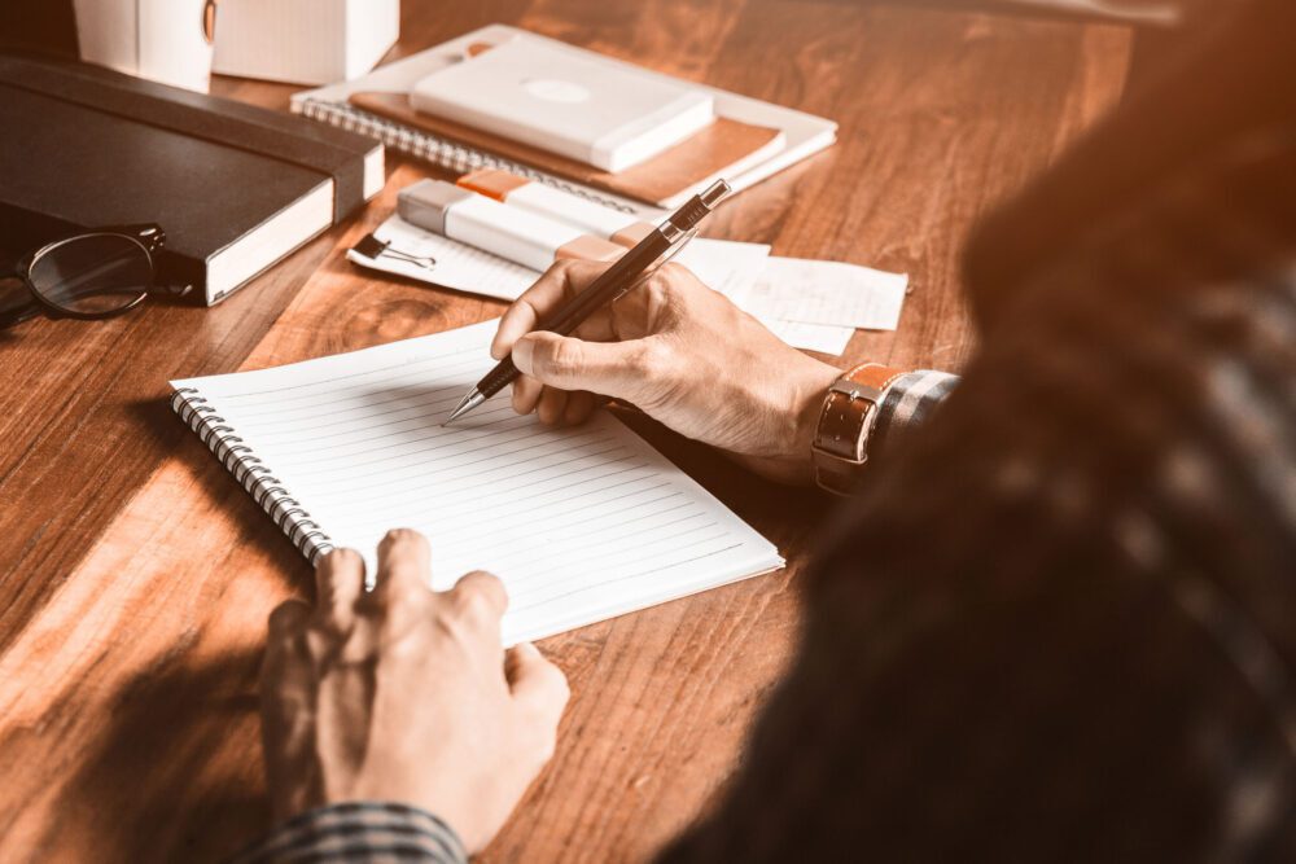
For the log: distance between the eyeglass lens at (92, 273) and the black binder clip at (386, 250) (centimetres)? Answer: 13.0
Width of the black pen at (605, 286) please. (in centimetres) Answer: 1.0
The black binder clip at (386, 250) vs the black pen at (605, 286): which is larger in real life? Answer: black pen
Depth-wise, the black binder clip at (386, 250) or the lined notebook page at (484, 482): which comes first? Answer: lined notebook page
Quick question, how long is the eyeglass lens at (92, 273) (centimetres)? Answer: 4.8
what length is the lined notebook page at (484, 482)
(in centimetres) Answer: 22.3
